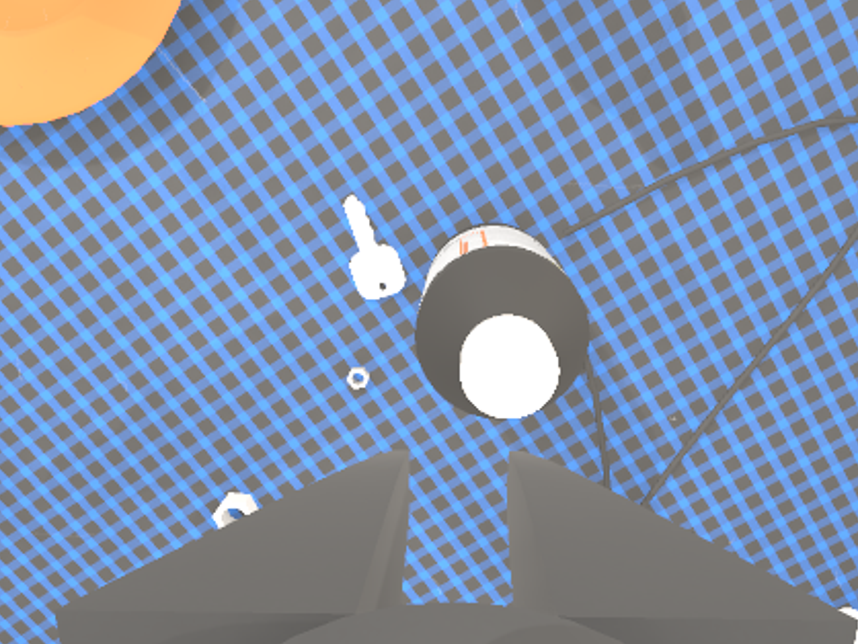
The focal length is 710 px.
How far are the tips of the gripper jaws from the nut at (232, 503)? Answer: 0.257m
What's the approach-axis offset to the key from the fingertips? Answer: 0.205m
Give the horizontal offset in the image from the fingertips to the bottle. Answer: 0.013m right
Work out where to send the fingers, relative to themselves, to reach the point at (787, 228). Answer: 0.154m right, 0.027m up, 0.209m forward
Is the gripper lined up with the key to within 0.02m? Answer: nope
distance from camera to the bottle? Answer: 0.226m
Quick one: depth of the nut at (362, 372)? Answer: 0.350m
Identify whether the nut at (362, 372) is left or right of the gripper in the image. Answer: left
